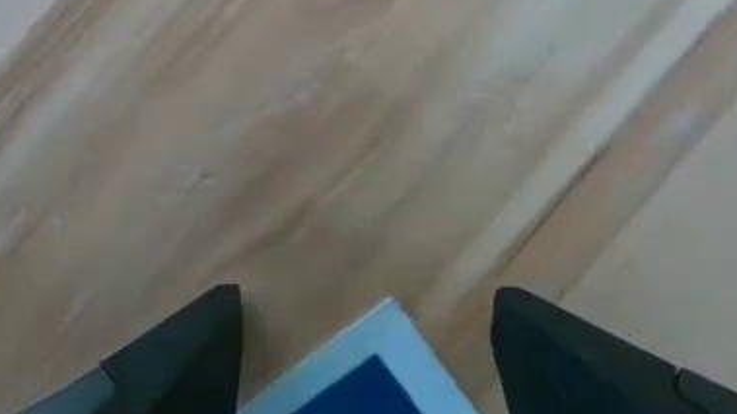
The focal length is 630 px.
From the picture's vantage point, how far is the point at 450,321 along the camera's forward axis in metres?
0.111

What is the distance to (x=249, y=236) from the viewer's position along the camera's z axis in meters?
0.107

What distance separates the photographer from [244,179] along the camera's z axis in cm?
10.7

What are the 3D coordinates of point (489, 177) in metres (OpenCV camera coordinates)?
(0.020, -0.005, 0.110)

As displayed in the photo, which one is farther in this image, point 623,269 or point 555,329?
point 623,269

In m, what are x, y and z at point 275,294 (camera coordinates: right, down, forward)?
(-0.016, 0.015, 0.108)

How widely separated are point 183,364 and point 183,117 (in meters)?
0.048

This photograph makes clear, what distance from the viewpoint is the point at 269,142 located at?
10.7 centimetres

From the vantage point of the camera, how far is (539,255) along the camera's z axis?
0.112 meters

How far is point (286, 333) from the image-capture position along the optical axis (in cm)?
10.8

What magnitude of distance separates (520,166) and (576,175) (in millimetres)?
10

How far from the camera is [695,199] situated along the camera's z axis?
11.4cm

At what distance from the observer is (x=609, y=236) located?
11.3 cm

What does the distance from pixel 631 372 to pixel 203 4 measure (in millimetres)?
85

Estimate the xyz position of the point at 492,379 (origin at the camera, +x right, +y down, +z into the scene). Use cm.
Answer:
(2.1, 3.0, 11.2)

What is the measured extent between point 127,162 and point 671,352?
0.330 ft

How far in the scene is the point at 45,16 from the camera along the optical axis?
103mm

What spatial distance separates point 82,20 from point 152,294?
1.90 inches

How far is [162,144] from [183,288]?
0.082 ft
